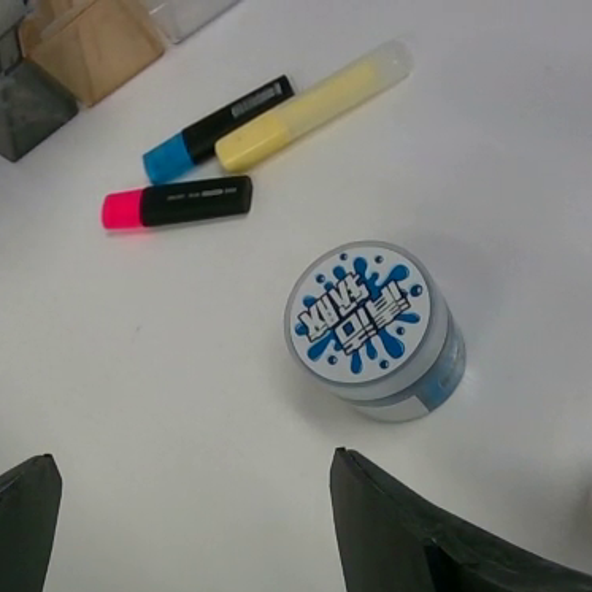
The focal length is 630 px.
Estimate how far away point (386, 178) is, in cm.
33.6
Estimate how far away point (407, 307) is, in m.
0.243
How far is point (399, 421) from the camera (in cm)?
30.0
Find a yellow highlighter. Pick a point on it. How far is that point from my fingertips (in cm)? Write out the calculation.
Where the fingertips would meet: pixel (193, 466), depth ≈ 14.9 cm
Yellow highlighter: pixel (380, 70), depth ≈ 34.3 cm
Forward = object depth − fingertip depth = 34.3 − 14.9 = 19.4 cm
Right of the fingertips ≈ 9.6 cm
Down from the fingertips ≈ -19.3 cm
Straight-line distance = √(forward² + right² + down²) = √(19.4² + 9.6² + (-19.3)²) = 29.0 cm
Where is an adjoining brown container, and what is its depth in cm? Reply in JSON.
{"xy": [91, 43], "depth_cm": 42.2}
